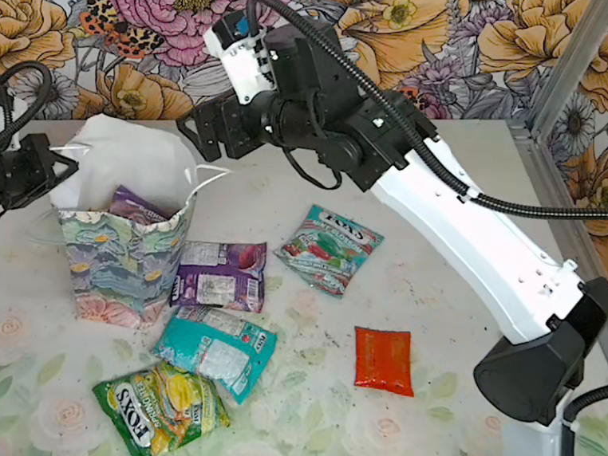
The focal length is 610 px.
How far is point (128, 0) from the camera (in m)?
1.057
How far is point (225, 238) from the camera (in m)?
1.065
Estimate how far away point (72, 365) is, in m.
0.912
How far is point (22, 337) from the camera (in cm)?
94.5
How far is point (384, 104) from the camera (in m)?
0.471
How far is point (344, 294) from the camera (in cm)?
98.5
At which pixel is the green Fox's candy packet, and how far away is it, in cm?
(166, 401), 84.5 cm
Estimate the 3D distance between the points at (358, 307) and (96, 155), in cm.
47.8
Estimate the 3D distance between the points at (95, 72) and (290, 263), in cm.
53.1
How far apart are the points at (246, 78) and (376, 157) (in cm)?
19.3
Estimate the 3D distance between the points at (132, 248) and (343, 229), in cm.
40.4
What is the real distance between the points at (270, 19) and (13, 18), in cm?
46.0
